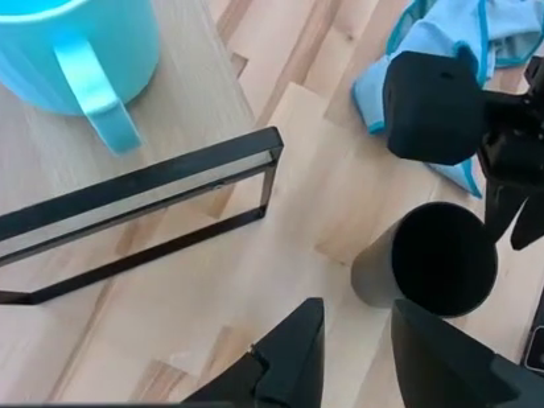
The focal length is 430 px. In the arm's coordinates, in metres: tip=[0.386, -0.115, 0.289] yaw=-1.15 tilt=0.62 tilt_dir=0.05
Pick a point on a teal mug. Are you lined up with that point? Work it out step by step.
Teal mug: at (69, 50)
Spot straight below the gripper: (253, 333)
Error right in the picture ≈ -0.090 m
Error up in the picture ≈ 0.091 m
Picture right, in the arm's axes = (cos(yaw), sin(yaw)) = (cos(-1.15), sin(-1.15)) = (0.408, -0.913)
Picture up, in the arm's axes = (-sin(yaw), cos(yaw)) = (0.913, 0.408)
Move = error right * picture right + error up * picture up = -0.090 * (0.408, -0.913) + 0.091 * (0.913, 0.408) = (0.046, 0.119) m
Target = tip + move = (0.386, -0.115) + (0.046, 0.119) = (0.432, 0.004) m
Distance to move = sqrt(0.046^2 + 0.119^2) = 0.128 m
Lined up (within 0.02 m)? 0.128 >= 0.02, so no
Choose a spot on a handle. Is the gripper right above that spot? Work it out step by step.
Handle: at (98, 99)
Spot straight below the gripper: (253, 333)
Error right in the picture ≈ -0.079 m
Error up in the picture ≈ 0.075 m
Picture right, in the arm's axes = (cos(yaw), sin(yaw)) = (cos(-1.15), sin(-1.15)) = (0.408, -0.913)
Picture up, in the arm's axes = (-sin(yaw), cos(yaw)) = (0.913, 0.408)
Move = error right * picture right + error up * picture up = -0.079 * (0.408, -0.913) + 0.075 * (0.913, 0.408) = (0.036, 0.103) m
Target = tip + move = (0.386, -0.115) + (0.036, 0.103) = (0.422, -0.012) m
Distance to move = sqrt(0.036^2 + 0.103^2) = 0.109 m
Lined up (within 0.02 m)? 0.109 >= 0.02, so no
